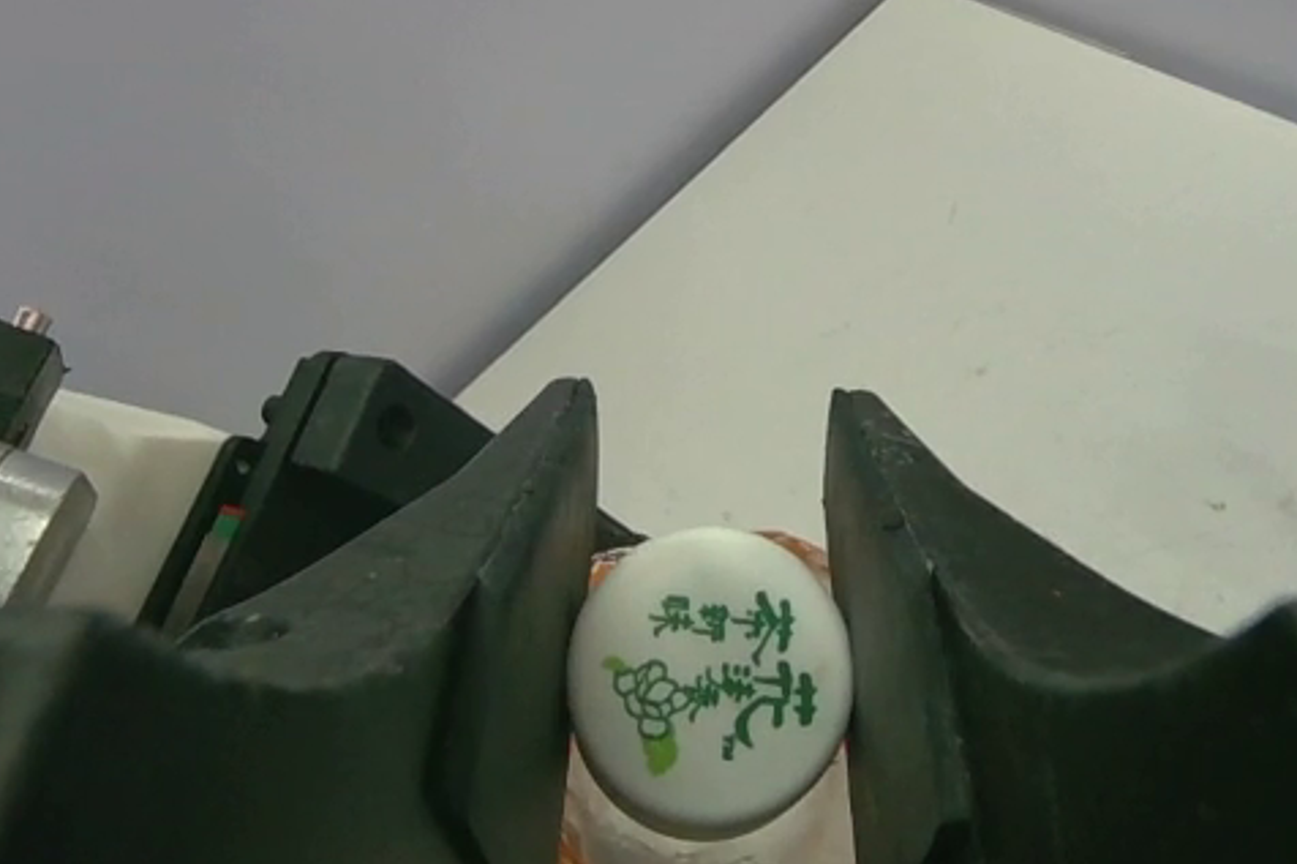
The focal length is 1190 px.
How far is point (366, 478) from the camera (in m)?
0.200
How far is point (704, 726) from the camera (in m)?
0.107
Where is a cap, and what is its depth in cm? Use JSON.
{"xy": [704, 660], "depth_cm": 10.9}
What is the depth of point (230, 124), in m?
0.650
